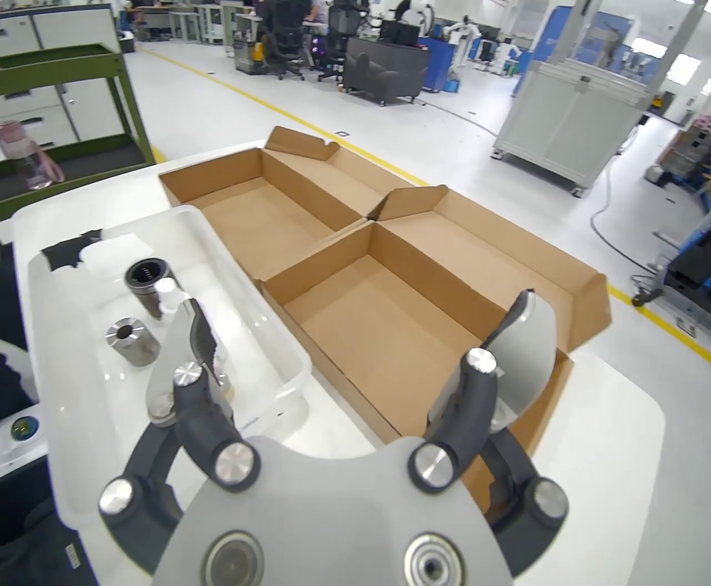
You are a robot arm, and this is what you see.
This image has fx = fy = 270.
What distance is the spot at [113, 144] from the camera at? 992 millimeters
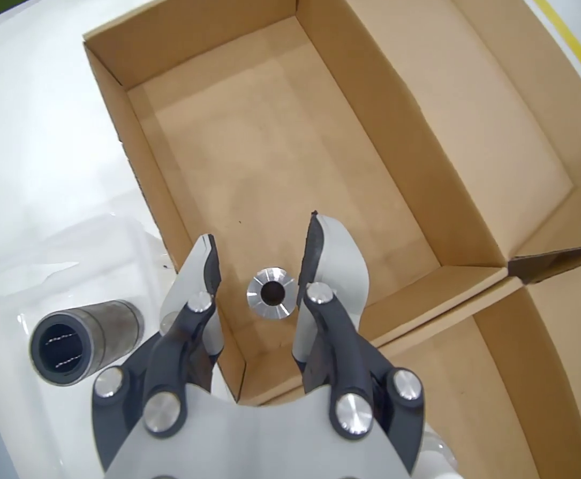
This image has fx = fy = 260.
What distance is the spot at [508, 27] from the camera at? 266 millimeters
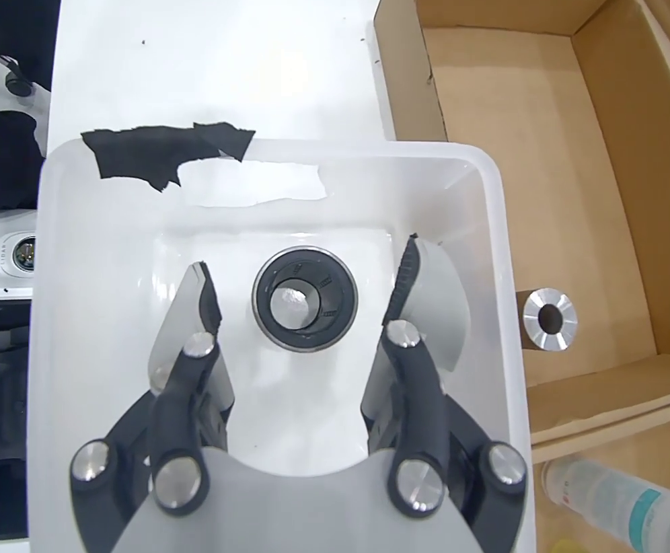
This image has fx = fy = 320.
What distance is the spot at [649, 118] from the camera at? 245 millimeters
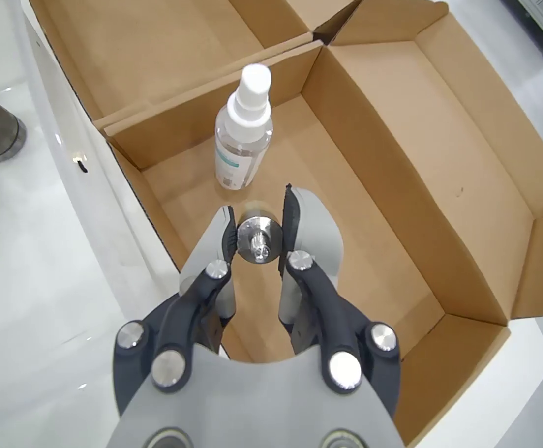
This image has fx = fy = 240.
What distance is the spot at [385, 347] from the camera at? 69 millimeters
